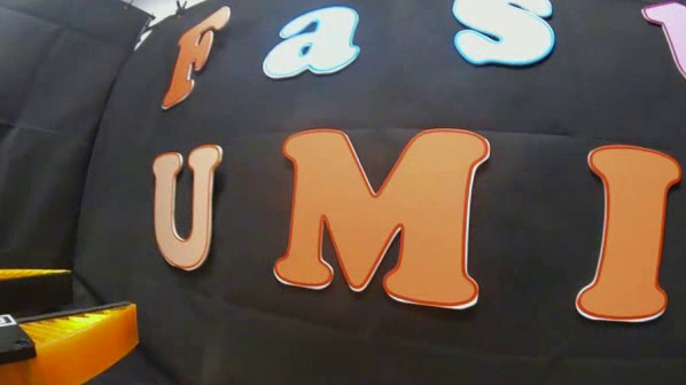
Q1. Find out if the spot at pixel (644, 112) is farther than 0.2 m from the camera
Yes or no?
A1. Yes

Q2. The spot at pixel (338, 282) vs the spot at pixel (224, 257): is the first one farther from the camera? Yes or no?
A2. No

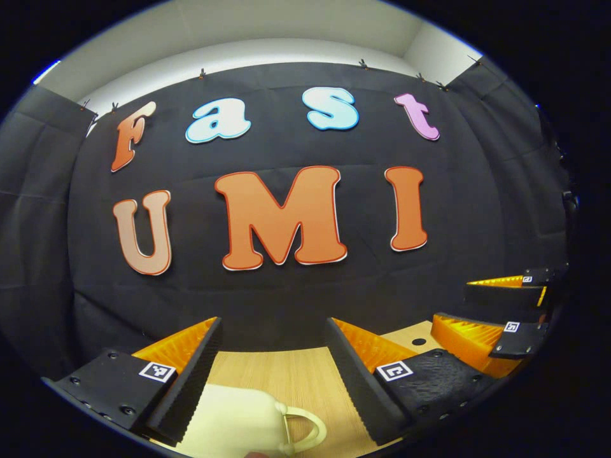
Q3. Find out if the wooden table @ (306, 375) is farther than 0.3 m from the camera
Yes or no?
A3. Yes

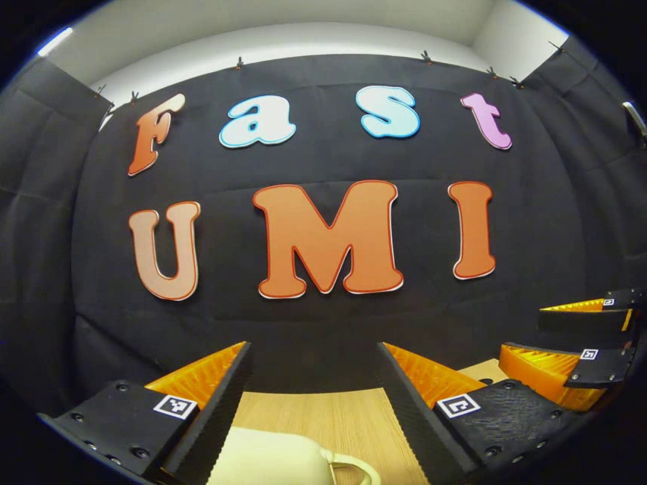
Q4. Find out if the light wooden desk @ (343, 418) is farther than 0.3 m from the camera
Yes or no?
A4. Yes

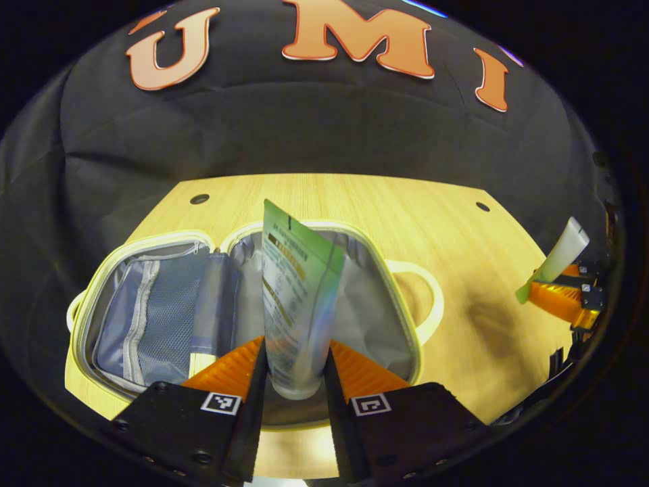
Q5. Find out if the yellow carry handle @ (439, 300) is farther than 0.1 m from the camera
Yes or no?
A5. Yes

